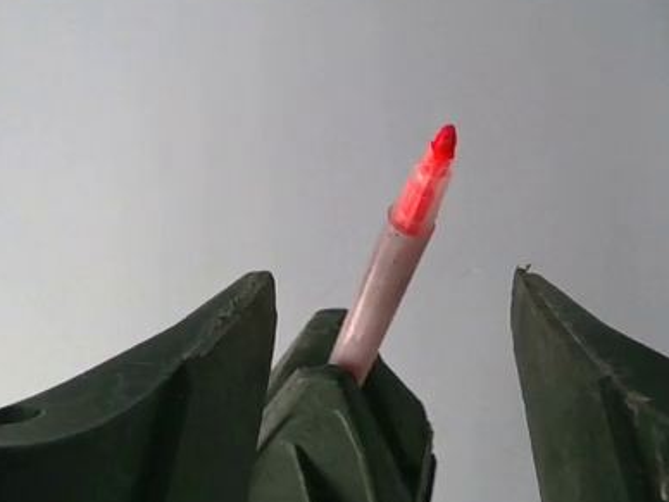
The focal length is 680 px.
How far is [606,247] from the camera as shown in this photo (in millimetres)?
762

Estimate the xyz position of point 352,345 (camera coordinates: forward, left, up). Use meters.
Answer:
(0.176, -0.005, -0.024)

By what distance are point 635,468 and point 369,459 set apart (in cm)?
13.1

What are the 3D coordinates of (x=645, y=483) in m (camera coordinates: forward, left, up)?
(0.067, -0.031, -0.024)

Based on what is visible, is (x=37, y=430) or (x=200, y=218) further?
(x=200, y=218)

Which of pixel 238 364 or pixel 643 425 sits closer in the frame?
pixel 643 425

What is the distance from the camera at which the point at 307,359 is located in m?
0.196

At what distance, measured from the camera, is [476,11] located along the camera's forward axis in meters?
0.823

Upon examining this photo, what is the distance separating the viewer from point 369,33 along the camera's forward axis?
0.828m

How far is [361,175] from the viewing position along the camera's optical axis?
79.8cm

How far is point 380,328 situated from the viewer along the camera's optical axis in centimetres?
17.3

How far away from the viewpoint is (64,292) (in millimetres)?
799

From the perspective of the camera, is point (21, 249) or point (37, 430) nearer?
point (37, 430)

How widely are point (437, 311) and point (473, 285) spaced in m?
0.051

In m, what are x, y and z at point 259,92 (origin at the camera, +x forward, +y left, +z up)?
(0.825, 0.090, 0.193)

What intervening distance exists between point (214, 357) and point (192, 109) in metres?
0.761

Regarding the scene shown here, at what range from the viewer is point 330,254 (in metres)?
0.784

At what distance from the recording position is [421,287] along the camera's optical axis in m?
0.772

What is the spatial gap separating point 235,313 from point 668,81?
82.3 cm

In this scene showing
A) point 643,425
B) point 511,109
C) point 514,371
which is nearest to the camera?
point 643,425

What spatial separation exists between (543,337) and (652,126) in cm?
77.1

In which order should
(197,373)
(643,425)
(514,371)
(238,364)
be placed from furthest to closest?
(514,371) → (238,364) → (197,373) → (643,425)

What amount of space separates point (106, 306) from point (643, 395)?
0.773 metres
